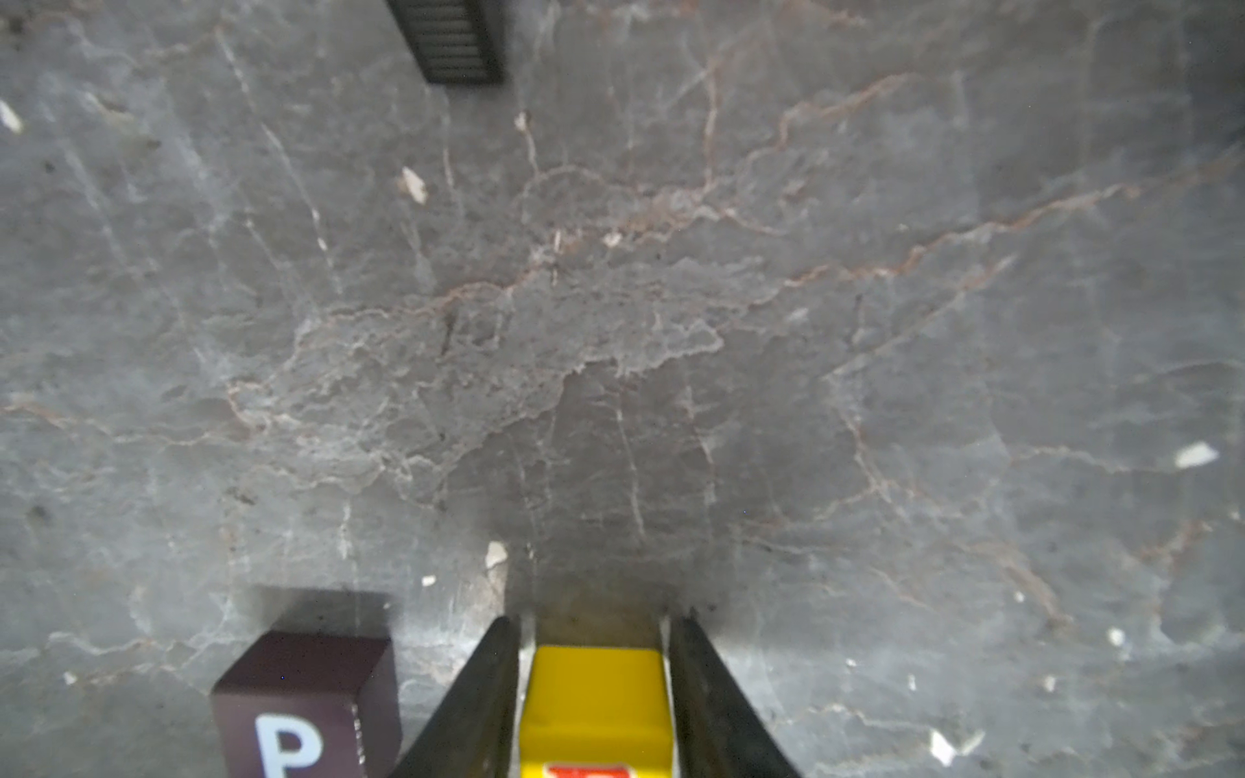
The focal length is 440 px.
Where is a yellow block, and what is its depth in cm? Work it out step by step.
Pixel: (594, 722)
Endpoints: (523, 711), (668, 711)
Size in pixels = 668 - 523 = 145 px
Real size ≈ 2.8 cm
Distance from the camera = focal length * real size / size in pixels = 440 * 2.8 / 145 = 8.5 cm
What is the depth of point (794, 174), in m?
0.074
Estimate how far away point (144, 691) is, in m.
0.105
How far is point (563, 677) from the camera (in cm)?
8.8
